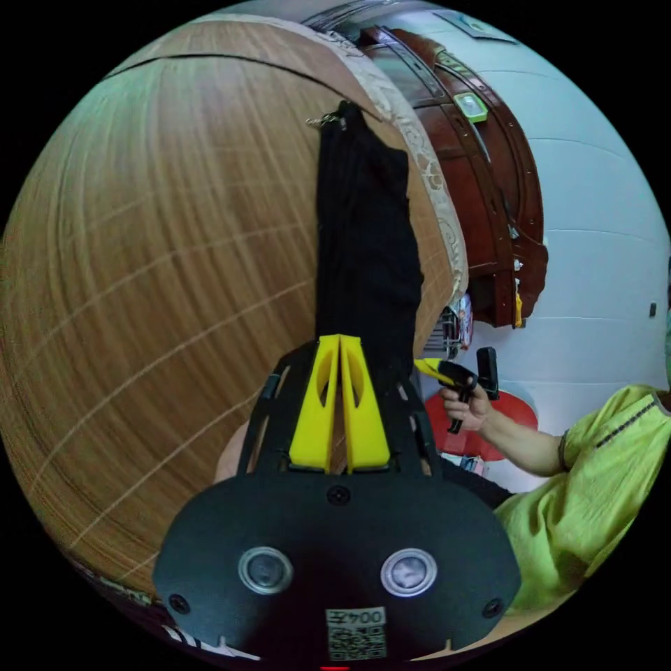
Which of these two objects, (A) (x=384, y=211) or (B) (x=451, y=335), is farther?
(B) (x=451, y=335)

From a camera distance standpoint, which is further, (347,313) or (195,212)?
(347,313)

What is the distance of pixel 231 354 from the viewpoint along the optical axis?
0.164 meters

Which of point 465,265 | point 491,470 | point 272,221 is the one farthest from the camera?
point 491,470

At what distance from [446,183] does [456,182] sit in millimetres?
55

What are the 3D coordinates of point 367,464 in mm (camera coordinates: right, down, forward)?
(10, 42, 61)

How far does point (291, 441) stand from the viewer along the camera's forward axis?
0.216ft

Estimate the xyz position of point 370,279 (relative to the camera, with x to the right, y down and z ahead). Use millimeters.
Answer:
(53, -99, 302)

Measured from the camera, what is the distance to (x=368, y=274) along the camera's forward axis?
11.80 inches

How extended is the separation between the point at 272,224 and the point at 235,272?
0.076m

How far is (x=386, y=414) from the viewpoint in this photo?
0.250 feet

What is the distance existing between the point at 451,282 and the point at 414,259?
52.5 centimetres

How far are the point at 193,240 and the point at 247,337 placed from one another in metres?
0.104

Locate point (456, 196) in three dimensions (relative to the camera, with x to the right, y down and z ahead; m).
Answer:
(0.605, -0.743, 0.733)

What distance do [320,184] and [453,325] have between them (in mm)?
1003

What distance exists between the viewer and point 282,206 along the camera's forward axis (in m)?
0.199

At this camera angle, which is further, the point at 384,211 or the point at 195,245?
the point at 384,211

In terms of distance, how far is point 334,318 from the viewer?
252 mm

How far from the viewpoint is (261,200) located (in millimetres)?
179

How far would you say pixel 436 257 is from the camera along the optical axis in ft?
2.108

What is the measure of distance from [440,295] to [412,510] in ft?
2.401

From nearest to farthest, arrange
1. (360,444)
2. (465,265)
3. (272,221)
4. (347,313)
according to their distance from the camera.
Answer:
1. (360,444)
2. (272,221)
3. (347,313)
4. (465,265)

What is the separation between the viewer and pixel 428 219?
62.3 cm
